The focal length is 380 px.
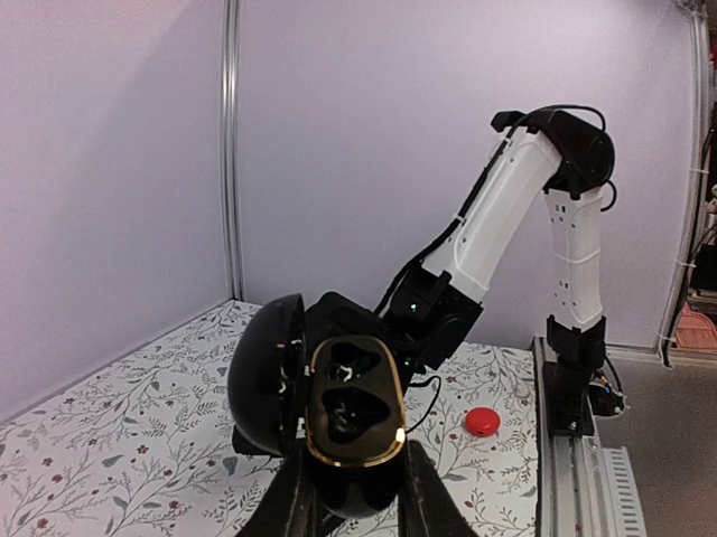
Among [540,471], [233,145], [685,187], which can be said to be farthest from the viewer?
[233,145]

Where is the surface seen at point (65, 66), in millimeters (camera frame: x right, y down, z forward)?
(-477, -325, 445)

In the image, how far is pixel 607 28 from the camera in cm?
51.5

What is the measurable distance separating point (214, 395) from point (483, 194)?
47.4 cm

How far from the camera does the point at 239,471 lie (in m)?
0.393

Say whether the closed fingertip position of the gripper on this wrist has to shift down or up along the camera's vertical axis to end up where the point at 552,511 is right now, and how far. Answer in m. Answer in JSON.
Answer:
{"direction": "down", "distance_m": 0.221}

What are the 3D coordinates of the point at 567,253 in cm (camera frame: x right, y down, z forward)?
(25.9, -1.2, 41.8)

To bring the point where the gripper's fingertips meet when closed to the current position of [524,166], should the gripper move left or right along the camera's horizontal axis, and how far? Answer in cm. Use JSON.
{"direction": "right", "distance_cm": 16.4}

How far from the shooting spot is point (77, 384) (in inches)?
20.29

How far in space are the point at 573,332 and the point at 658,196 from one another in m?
0.378

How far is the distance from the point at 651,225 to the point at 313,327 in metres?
0.668

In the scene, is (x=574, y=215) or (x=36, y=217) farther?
(x=36, y=217)

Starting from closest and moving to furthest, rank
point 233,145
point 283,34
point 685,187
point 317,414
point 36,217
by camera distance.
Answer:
point 317,414 → point 36,217 → point 685,187 → point 283,34 → point 233,145

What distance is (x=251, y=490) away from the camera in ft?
1.200

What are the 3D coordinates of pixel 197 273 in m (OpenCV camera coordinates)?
(-0.367, 0.024, 0.841)

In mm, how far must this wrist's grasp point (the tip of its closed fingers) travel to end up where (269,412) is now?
37

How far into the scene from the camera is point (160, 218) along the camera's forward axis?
2.352 feet

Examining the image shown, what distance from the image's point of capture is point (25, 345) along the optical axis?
17.47 inches

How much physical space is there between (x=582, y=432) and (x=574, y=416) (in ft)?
0.114

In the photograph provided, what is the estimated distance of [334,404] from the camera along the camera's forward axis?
84mm

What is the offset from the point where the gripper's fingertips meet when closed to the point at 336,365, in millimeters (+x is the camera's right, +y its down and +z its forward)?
(-5, -26, 1)

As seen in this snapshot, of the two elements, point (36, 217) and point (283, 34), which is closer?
point (36, 217)

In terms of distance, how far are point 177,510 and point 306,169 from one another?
69.6 cm

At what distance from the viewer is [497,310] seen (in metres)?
0.747

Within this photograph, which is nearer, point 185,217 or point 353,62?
point 353,62

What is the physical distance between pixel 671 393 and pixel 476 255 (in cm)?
52.0

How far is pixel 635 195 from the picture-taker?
0.581 m
